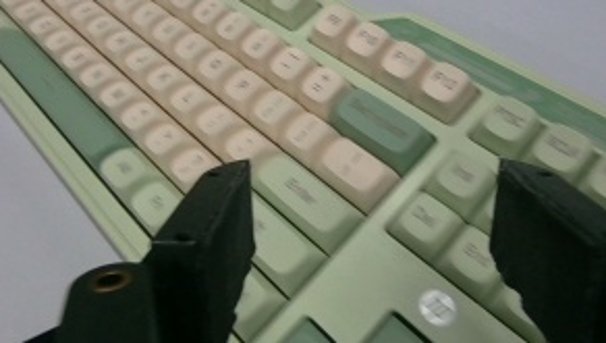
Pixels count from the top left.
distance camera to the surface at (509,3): 9.1 inches.
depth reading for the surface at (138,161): 7.0 inches.
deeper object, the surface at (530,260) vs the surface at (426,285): The surface at (426,285).
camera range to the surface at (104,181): 7.3 inches.
